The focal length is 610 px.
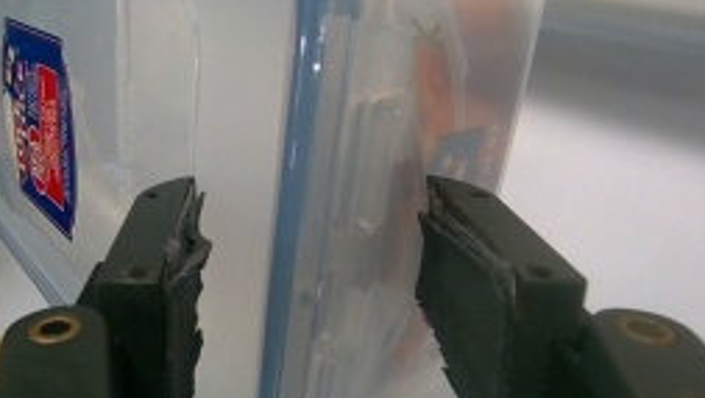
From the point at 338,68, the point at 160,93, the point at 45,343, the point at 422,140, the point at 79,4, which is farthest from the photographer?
the point at 79,4

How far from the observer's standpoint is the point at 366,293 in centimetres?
10.9

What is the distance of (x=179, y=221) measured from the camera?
0.279 ft

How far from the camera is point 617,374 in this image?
6.8cm

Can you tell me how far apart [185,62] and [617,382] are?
90mm

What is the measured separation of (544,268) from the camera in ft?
0.259

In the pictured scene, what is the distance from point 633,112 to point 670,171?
2.7 cm

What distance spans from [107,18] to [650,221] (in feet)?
0.561

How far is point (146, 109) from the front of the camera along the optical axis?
0.138 meters

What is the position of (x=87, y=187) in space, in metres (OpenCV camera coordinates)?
(-0.080, -0.003, 0.174)

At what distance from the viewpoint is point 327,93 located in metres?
0.086

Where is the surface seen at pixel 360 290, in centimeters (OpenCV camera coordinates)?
(0.1, 1.6, 10.6)

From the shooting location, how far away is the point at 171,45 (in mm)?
120

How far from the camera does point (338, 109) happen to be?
0.088m

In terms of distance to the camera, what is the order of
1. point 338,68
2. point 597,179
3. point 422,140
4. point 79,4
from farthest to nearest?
point 597,179 > point 79,4 > point 422,140 > point 338,68

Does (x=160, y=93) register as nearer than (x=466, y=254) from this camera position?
No

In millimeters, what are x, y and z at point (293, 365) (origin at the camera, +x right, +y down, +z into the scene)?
(-10, 27, 98)

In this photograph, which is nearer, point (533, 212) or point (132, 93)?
point (132, 93)

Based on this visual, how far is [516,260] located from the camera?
80 mm

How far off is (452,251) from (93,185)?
4.78 inches

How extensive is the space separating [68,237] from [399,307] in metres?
0.123

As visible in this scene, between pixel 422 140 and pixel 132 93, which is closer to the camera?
pixel 422 140

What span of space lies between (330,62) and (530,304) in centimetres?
4.1
